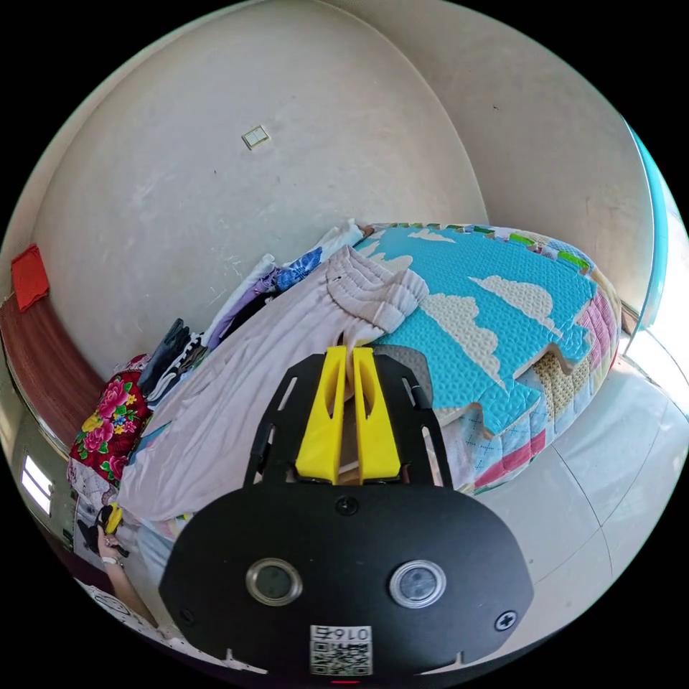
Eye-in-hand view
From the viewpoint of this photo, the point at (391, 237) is 491 mm away.
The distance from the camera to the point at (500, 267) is 189 mm.
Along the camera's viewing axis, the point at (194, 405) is 348 mm out.
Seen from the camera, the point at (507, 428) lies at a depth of 101 mm.
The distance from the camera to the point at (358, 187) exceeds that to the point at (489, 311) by 669 mm.
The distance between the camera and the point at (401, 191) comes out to 880 mm.
